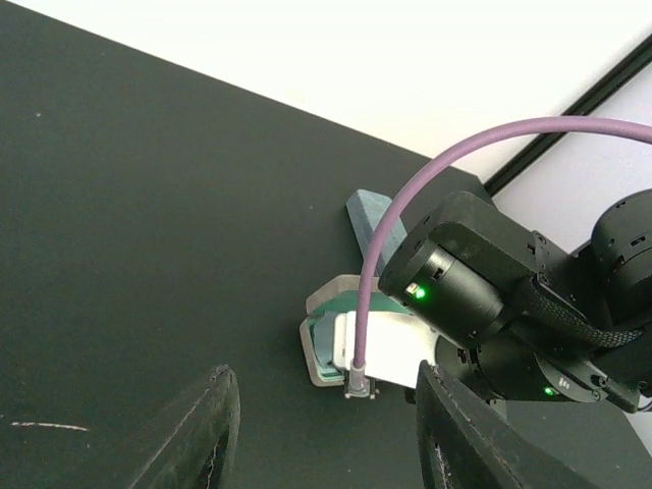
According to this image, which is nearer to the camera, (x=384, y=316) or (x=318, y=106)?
(x=384, y=316)

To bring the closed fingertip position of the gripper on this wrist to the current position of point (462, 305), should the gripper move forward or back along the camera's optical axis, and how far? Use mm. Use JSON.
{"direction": "forward", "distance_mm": 103}

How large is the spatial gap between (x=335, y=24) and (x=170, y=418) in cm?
62.6

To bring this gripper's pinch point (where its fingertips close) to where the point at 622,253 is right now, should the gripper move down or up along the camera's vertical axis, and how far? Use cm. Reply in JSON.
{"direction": "up", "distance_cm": 3.1}

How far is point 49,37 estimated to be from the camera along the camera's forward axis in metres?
0.457

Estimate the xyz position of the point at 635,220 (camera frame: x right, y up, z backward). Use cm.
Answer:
(14.6, 1.3, -18.7)

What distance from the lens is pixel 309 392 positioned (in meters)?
0.363

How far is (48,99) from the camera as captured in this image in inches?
15.87

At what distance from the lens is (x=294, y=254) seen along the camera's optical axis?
0.458m

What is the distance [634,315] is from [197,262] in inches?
13.13

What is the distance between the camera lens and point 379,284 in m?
0.227

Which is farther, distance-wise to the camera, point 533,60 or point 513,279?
point 533,60

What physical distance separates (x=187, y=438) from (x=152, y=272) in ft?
1.033

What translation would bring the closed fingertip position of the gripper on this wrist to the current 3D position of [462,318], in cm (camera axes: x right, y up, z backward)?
(6.8, -0.3, -10.6)

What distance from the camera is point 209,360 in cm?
33.1

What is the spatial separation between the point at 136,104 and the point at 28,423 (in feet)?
1.171

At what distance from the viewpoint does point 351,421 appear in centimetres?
36.8

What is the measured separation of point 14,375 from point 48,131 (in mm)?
239

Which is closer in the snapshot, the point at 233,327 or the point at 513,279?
the point at 513,279

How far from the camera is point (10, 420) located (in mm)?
243

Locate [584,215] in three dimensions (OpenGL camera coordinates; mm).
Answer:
(514, 64, -789)

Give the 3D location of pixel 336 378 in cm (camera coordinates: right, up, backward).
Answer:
(0.9, -12.1, -36.8)

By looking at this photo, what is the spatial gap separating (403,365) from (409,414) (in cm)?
16.1

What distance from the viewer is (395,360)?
0.277m

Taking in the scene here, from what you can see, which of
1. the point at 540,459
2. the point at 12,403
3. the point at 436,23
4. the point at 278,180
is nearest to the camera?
the point at 540,459

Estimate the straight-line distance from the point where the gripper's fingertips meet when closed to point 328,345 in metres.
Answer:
0.281

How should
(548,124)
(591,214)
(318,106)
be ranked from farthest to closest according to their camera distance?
(591,214) → (318,106) → (548,124)
